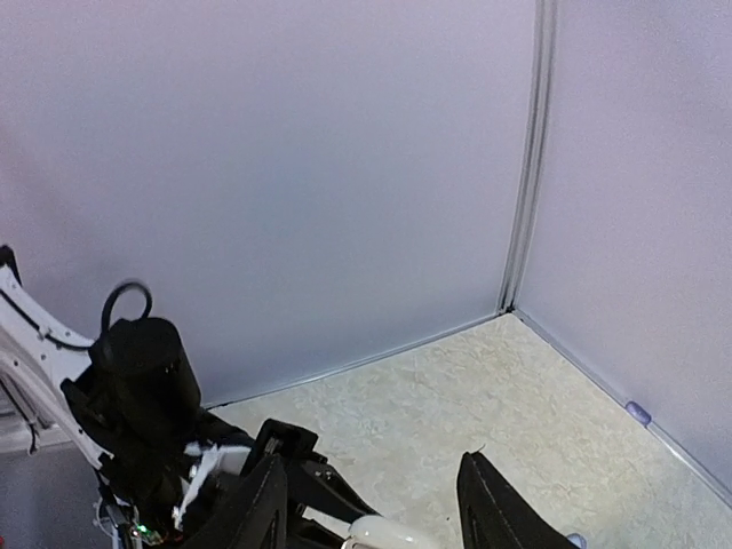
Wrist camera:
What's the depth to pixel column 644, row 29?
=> Maybe 0.406 m.
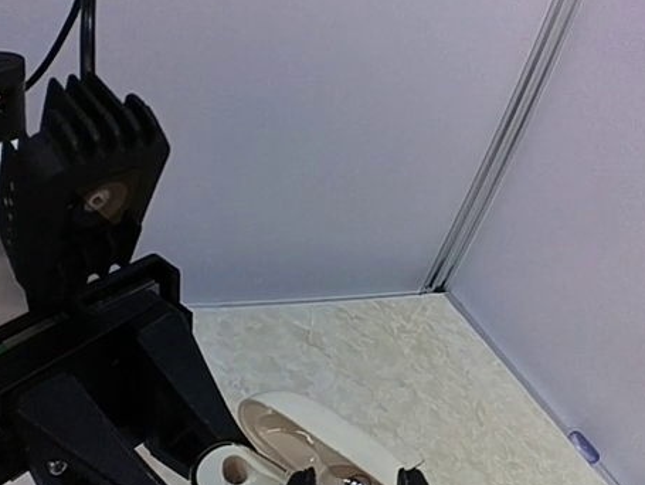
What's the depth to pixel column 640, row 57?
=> Maybe 0.524 m.
